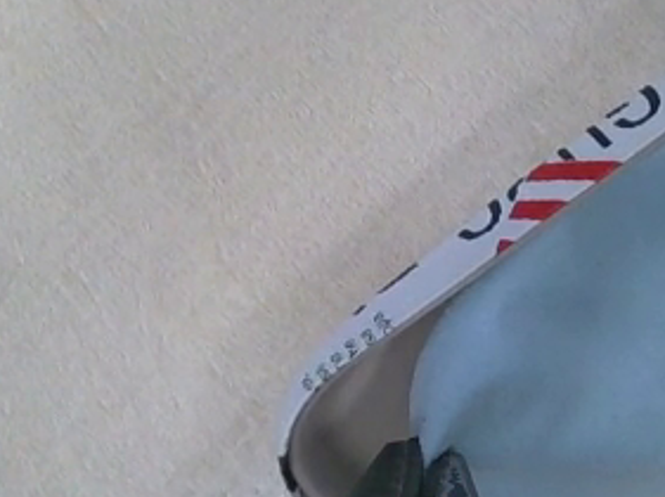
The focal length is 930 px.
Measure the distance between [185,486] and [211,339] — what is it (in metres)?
0.03

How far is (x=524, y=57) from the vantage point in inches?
7.45

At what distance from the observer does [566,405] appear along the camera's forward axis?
149 millimetres

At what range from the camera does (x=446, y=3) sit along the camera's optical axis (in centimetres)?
19.3

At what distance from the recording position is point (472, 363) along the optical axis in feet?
0.47

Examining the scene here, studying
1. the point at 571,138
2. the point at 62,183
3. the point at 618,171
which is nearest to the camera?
the point at 618,171

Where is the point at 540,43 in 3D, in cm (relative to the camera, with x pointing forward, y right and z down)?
(18.9, 4.3, -4.2)

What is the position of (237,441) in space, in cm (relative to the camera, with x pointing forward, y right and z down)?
(19.7, -1.9, 4.1)

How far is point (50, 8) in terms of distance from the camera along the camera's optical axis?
0.689 feet

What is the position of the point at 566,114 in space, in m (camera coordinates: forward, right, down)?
(0.187, 0.048, -0.027)

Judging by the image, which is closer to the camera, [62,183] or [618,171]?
[618,171]

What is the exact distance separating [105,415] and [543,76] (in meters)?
0.12

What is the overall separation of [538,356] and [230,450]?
7.8 centimetres

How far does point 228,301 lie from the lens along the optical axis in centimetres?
19.9

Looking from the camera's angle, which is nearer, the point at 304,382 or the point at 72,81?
the point at 304,382

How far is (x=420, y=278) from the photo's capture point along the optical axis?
14.5 cm

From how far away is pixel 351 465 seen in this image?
6.30 inches

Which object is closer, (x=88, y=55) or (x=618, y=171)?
(x=618, y=171)

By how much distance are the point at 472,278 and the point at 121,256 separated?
0.295ft

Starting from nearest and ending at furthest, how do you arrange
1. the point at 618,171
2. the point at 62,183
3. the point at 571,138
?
the point at 618,171, the point at 571,138, the point at 62,183

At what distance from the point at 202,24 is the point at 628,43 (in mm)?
89

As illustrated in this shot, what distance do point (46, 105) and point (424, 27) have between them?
0.08m

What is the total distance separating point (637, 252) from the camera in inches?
5.89
